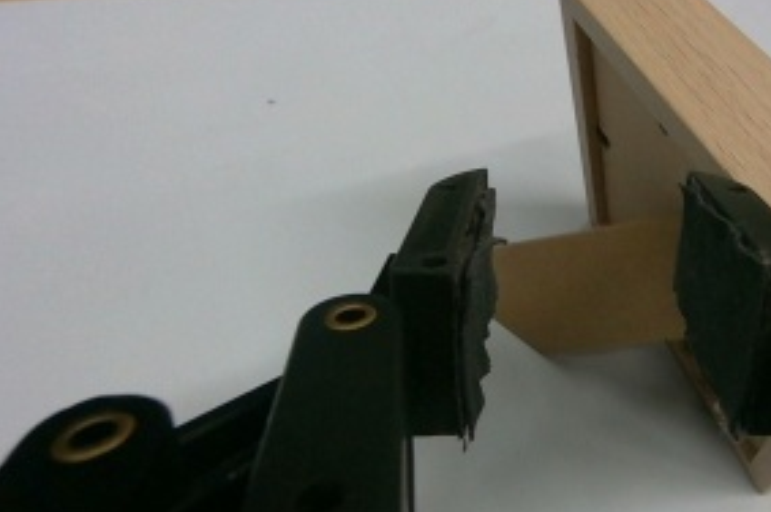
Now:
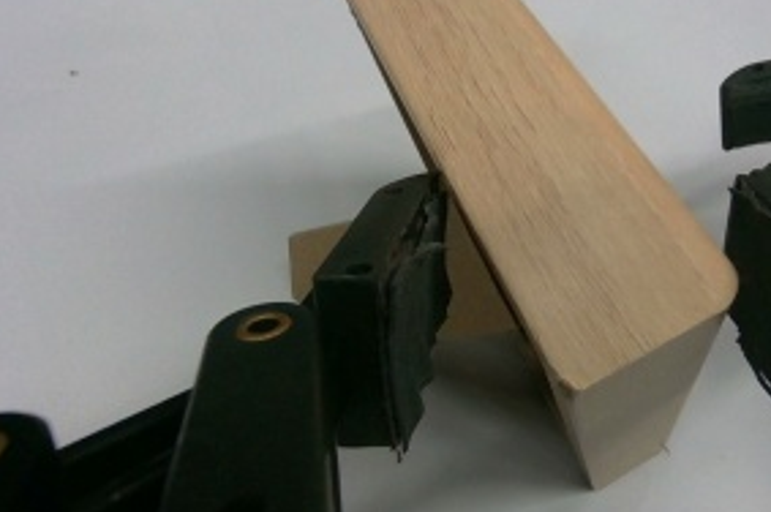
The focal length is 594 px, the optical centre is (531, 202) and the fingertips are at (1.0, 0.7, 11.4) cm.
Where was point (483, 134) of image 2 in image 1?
[763, 152]
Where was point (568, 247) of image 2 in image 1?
out of view
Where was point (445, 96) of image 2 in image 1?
[725, 127]
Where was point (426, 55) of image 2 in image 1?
[699, 93]
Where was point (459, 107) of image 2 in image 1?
[739, 135]
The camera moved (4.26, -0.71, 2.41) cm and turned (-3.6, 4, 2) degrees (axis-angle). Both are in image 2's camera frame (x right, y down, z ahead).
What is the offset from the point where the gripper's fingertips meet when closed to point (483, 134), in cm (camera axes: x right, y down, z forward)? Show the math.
Match in image 1: (763, 152)
Lens distortion: small
Without the rotation = (763, 152) rotated by (3.6, -4, -2) degrees = (715, 109)
Parallax in x = 715 - 483 = 232 px
Pixels from centre = 715 - 531 = 184 px
Depth = (focal length · move right - pixels from centre · move ahead) / parallax = (594 · 4.26 - 184 · 2.41) / 232 = (2530.44 - 443.44) / 232 = 2087 / 232 = 9.0 cm
Right of the camera = (x - centre x) · depth / focal length = (483 - 531) · 9.0 / 594 = -0.7 cm
Down from the camera = (y - centre y) · depth / focal length = (134 - 202) · 9.0 / 594 = -1.0 cm
From the fingertips = (right, down, depth) - fingertips = (-0.7, -1.0, 9.0) - (1.0, 0.7, 11.4) = (-1.7, -1.7, -2.4) cm
Between the fingers? no
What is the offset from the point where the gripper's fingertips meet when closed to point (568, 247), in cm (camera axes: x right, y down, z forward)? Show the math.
Match in image 1: out of view, so can't triangulate
Depth by eye ≈ 8.6 cm
Right of the camera = (x - centre x) · depth / focal length = (568 - 531) · 8.6 / 594 = 0.5 cm
Down from the camera = (y - centre y) · depth / focal length = (247 - 202) · 8.6 / 594 = 0.7 cm
From the fingertips = (right, down, depth) - fingertips = (0.5, 0.7, 8.6) - (1.0, 0.7, 11.4) = (-0.5, 0.0, -2.8) cm
Between the fingers? maybe
